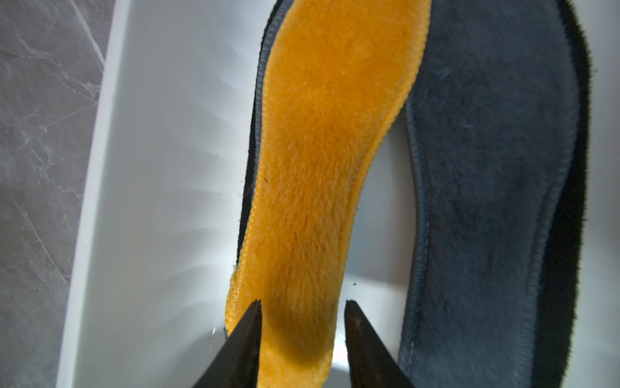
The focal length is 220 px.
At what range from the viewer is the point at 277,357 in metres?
0.10

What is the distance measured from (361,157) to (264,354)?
0.09 metres

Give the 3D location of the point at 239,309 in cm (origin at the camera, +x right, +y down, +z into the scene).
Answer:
(-3.0, 5.3, 10.4)

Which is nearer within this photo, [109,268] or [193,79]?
[109,268]

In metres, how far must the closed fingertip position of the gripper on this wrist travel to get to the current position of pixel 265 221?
0.04

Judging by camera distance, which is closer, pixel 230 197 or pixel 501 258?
pixel 501 258

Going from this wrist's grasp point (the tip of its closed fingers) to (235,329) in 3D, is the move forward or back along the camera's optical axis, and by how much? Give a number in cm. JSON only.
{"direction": "back", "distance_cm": 1.8}

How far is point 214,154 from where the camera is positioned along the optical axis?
136mm

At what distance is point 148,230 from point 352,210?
9.5cm

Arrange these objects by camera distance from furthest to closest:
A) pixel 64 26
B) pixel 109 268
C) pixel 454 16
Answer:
1. pixel 64 26
2. pixel 454 16
3. pixel 109 268

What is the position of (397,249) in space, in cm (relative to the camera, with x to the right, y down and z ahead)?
(5.5, 3.3, 12.8)

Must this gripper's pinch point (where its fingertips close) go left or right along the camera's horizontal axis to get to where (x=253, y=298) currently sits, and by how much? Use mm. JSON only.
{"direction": "left", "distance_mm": 24}

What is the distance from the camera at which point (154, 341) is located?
0.365 feet

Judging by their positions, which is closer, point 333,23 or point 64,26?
point 333,23

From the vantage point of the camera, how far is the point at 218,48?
0.427ft

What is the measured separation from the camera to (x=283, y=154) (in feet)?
0.34

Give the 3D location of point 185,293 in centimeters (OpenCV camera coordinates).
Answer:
(-6.9, 5.6, 12.7)

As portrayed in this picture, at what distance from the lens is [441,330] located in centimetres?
10.3

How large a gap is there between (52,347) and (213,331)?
14.9 cm

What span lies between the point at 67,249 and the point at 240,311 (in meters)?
0.18

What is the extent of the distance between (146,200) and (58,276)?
0.16 m

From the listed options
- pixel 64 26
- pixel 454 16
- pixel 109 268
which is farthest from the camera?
pixel 64 26

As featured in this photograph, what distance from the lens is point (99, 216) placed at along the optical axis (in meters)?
0.08

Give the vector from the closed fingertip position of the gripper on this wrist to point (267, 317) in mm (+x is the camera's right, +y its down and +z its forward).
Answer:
(-17, 2, 2)

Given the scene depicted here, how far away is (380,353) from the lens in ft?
0.22

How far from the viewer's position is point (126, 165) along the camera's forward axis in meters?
0.09

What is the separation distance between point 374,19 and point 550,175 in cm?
10.8
